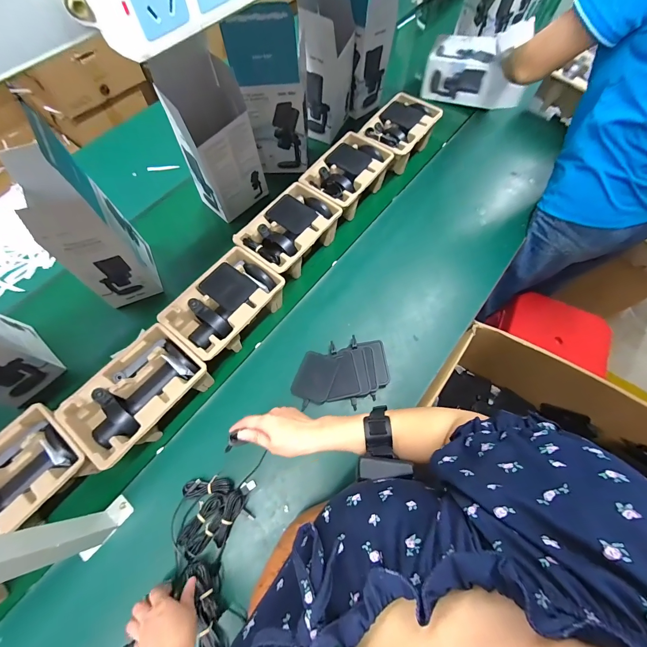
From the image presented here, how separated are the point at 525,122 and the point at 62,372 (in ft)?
5.035

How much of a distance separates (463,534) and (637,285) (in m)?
1.532

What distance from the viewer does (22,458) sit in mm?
523

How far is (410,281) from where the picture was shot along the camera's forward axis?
2.420 ft

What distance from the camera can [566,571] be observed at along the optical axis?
0.155m

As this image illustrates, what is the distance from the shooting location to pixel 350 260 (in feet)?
2.600

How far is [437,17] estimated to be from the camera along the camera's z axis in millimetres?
1419

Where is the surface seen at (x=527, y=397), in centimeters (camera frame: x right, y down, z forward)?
(59.7, 21.5, 90.4)

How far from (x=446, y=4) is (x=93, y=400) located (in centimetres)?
201.6

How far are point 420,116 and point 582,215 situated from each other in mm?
491

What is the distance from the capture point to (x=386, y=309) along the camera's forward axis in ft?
2.410

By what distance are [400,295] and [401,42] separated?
1.494m

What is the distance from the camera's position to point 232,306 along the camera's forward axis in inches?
24.52

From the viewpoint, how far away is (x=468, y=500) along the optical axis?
217 millimetres

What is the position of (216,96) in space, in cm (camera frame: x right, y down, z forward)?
(-23.9, -50.6, 69.1)

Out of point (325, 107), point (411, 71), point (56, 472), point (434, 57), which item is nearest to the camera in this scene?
point (56, 472)

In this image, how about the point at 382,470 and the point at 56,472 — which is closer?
the point at 382,470

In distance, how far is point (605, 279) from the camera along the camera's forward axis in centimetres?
128.8

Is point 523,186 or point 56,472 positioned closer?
point 56,472

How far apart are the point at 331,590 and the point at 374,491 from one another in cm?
7.9

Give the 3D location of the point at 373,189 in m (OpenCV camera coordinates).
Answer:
(0.140, -0.377, 0.873)

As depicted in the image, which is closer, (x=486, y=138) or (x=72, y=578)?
(x=72, y=578)

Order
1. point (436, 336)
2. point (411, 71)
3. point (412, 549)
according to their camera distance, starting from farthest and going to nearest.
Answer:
point (411, 71)
point (436, 336)
point (412, 549)
